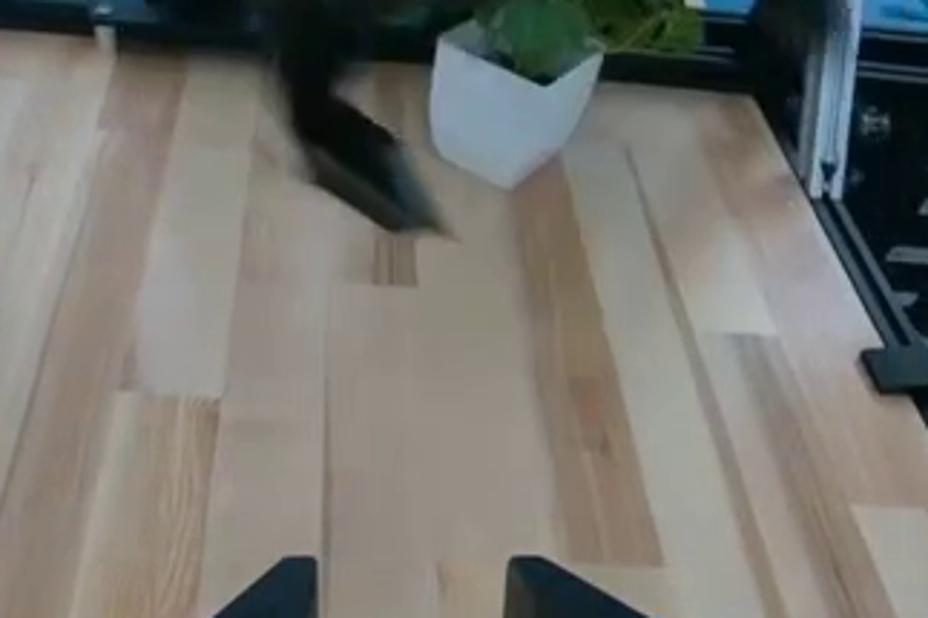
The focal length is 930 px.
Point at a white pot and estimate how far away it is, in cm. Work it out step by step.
Pixel: (504, 119)
Opposite edges: (432, 93), (575, 126)
Size in the image = √((575 − 432)² + (126 − 93)²) = 147 px
Actual size ≈ 7.8 cm
Distance = focal length × actual size ÷ size in the image = 930 × 7.8 ÷ 147 = 49.3 cm
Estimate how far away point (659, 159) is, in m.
0.547
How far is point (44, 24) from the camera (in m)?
0.575
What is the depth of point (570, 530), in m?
0.367
